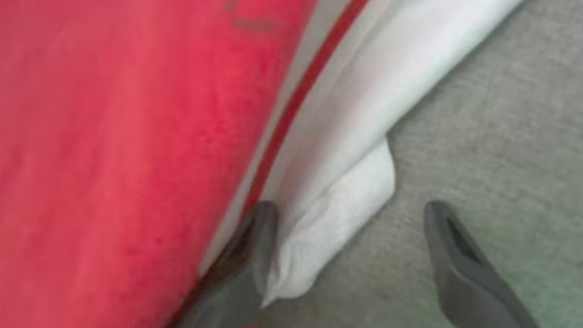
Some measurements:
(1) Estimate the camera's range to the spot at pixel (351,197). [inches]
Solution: 3.9 inches.
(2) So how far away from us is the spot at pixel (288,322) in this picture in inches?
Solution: 4.2 inches.
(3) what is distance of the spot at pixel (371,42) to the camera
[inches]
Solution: 3.9 inches.
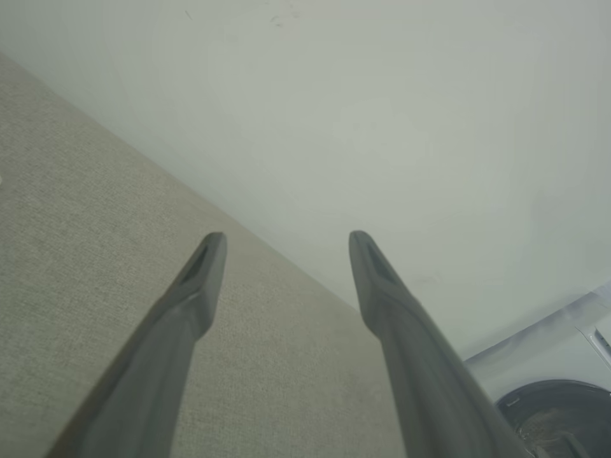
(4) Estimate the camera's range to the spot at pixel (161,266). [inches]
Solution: 11.5 inches.
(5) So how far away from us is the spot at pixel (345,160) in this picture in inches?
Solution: 25.4 inches.
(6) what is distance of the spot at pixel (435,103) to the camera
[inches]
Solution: 24.0 inches.
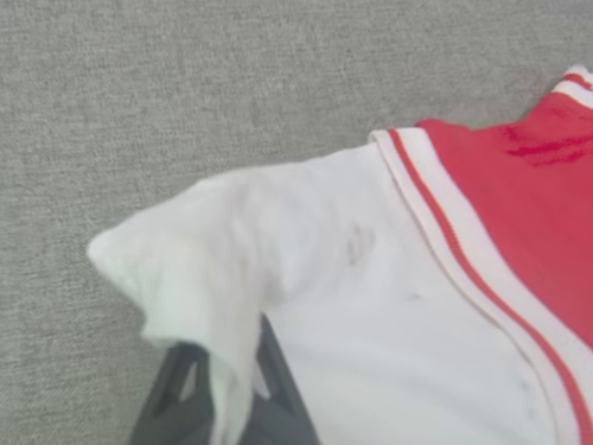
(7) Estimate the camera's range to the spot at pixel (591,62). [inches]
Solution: 9.2 inches.
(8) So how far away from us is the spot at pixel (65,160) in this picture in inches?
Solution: 6.6 inches.
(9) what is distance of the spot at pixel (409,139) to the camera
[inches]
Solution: 7.4 inches.
